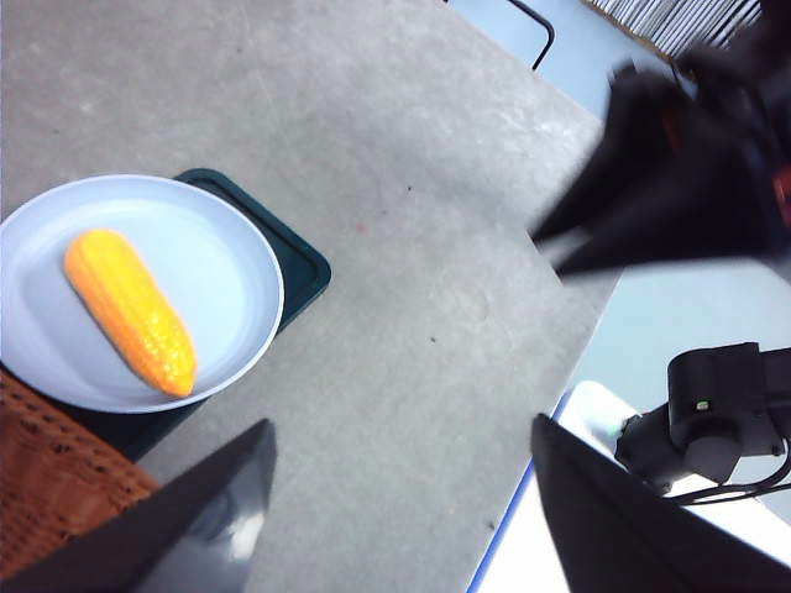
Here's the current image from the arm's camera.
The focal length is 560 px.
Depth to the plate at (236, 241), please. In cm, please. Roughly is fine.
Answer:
Approx. 49 cm
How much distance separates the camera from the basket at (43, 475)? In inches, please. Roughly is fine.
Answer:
Approx. 12 in
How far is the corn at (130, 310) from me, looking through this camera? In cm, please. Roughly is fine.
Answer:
Approx. 39 cm
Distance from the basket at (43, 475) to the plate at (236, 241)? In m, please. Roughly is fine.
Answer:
Approx. 0.23 m
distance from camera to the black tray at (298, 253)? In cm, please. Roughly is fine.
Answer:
Approx. 51 cm
